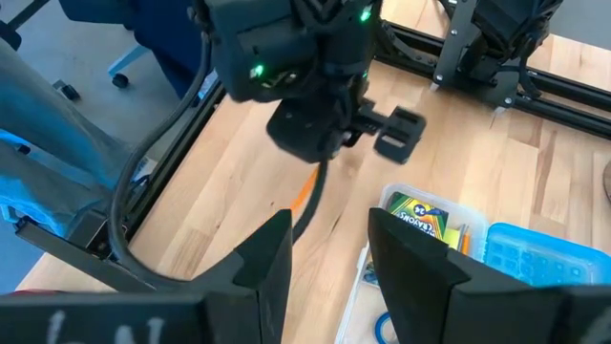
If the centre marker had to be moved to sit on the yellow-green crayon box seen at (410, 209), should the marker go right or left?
Right
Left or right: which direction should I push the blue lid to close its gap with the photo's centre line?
Left
